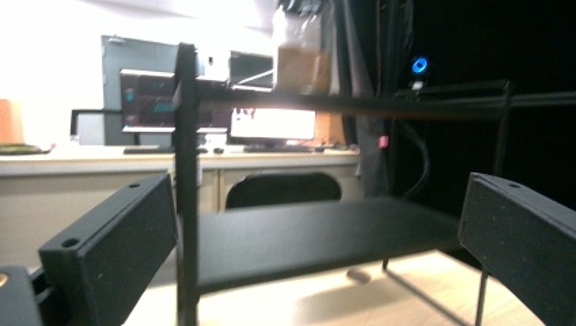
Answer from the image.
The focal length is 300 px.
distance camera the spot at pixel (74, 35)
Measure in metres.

3.275

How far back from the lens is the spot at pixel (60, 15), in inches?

126.4

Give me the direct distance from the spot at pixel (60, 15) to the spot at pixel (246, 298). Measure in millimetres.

4049

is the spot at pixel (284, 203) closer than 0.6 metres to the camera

no

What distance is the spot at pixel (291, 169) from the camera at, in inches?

69.8

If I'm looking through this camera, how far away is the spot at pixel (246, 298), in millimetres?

552

